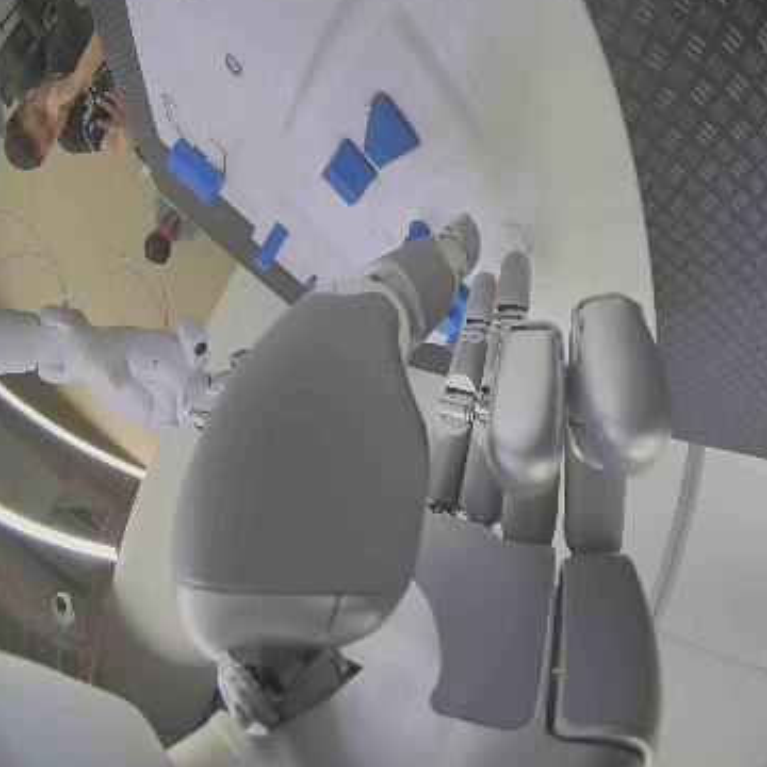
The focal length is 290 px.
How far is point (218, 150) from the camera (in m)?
0.18
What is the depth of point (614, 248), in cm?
11.0
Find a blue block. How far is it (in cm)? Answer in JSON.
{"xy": [350, 173], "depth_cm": 13.5}
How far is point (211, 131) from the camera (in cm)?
16.5
